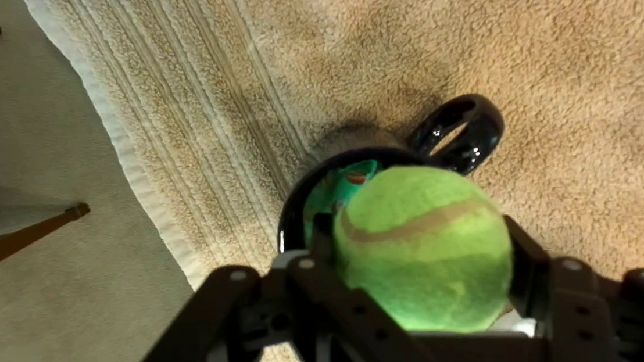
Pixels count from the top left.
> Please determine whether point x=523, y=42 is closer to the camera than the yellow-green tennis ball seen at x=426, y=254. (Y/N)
N
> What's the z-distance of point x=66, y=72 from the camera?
103.1 cm
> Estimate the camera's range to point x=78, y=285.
116.3 cm
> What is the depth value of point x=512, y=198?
26.0 cm
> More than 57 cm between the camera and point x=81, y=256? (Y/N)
Y
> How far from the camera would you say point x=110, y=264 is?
114.2 cm
